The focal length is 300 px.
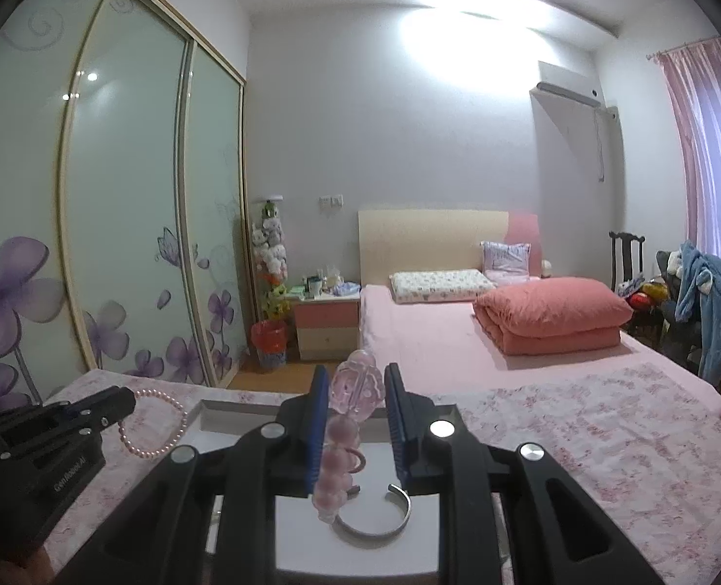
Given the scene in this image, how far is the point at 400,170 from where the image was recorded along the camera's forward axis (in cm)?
212.2

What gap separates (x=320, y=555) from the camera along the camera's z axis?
0.169 m

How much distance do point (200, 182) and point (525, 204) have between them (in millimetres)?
2396

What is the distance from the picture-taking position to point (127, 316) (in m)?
0.957

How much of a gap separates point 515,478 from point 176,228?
1668 millimetres

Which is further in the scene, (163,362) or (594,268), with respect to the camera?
(594,268)

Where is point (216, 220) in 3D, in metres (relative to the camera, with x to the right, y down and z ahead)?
(-0.930, -0.473, 1.749)

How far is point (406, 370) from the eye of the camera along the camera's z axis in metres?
1.088

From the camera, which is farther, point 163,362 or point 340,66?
point 340,66

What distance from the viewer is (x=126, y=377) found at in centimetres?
43.6

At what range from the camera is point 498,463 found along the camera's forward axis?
0.065 m

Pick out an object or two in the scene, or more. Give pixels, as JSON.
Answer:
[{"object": "open silver bangle", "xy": [375, 518]}, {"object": "pink crystal bracelet", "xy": [358, 389]}]

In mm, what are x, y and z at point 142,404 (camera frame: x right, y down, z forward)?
(-349, 176, 361)

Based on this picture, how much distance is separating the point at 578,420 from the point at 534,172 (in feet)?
8.030

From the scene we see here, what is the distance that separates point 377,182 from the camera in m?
2.145

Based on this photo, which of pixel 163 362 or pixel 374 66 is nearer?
pixel 163 362

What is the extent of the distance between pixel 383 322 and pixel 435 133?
5.070 ft

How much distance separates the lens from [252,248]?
7.170 ft
